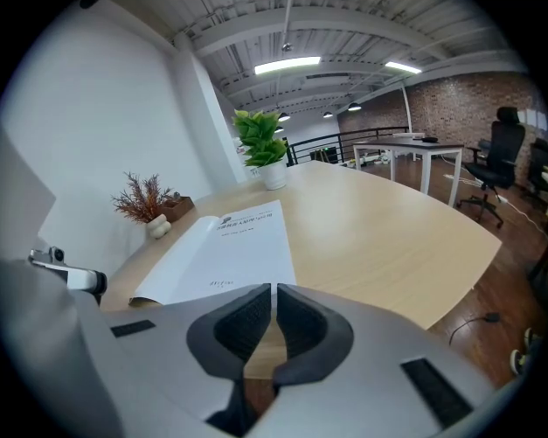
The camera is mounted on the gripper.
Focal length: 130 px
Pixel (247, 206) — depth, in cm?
41.2 cm or so.
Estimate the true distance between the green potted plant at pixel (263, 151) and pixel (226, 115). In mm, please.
The distance is about 3223 mm.
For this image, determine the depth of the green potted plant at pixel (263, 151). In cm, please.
Somewhere near 41.5 cm.
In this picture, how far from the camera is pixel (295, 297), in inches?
It's about 3.3 in away.
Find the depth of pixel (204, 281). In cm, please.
The camera is 14.5 cm from pixel (204, 281).
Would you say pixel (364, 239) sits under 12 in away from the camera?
yes
